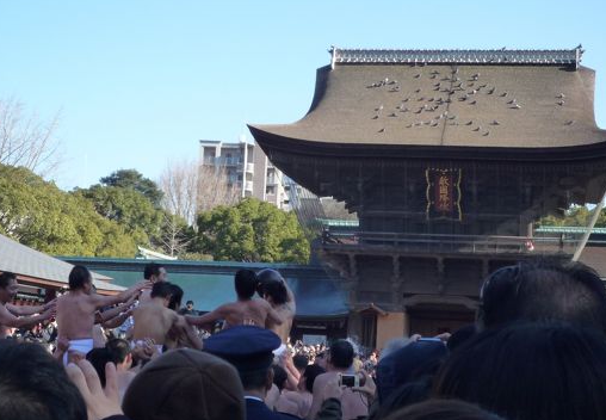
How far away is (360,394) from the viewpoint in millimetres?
6106

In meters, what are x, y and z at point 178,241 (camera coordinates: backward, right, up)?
(-58.26, -7.54, -1.91)

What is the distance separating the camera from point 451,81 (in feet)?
103

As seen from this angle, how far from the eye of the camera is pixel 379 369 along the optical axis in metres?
3.88

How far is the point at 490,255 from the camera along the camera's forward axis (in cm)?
2636

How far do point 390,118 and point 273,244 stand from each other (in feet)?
59.7

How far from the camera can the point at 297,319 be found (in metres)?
33.3

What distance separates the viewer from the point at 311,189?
2945cm

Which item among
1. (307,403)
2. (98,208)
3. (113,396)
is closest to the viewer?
(113,396)

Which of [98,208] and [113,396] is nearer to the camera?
[113,396]

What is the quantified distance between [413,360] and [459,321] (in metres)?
25.6

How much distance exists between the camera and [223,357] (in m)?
3.77

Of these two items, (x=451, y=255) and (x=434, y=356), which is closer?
(x=434, y=356)

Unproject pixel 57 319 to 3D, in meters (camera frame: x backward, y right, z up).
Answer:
(-7.97, -2.03, -0.91)

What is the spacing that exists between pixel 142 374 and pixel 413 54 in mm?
30715

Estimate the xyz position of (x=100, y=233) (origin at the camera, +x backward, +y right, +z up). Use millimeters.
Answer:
(-42471, -8922, -1026)

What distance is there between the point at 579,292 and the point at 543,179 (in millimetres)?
25238

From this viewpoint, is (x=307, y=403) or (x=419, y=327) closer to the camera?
(x=307, y=403)

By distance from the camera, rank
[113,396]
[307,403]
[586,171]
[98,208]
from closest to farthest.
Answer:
[113,396] < [307,403] < [586,171] < [98,208]

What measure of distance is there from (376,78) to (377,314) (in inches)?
345

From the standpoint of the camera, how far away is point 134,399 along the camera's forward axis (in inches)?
98.6

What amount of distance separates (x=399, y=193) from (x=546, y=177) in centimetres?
422

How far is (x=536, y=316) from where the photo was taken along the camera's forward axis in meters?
2.66
